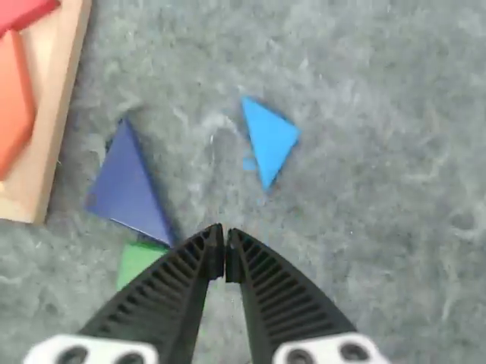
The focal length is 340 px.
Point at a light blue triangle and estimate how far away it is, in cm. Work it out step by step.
Location: (274, 136)
Edge pixels: (252, 144), (299, 132)
Apparent size = √((299 - 252)² + (144 - 132)²) = 49 px
Real size ≈ 2.4 cm
Depth = focal length × real size / apparent size = 340 × 2.4 / 49 = 16.7 cm
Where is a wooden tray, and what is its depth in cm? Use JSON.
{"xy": [53, 41], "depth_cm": 17.3}
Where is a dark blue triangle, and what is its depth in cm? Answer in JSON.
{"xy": [122, 196], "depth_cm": 16.6}
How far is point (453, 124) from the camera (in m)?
0.18
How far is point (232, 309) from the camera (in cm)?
17.3
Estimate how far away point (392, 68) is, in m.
0.18
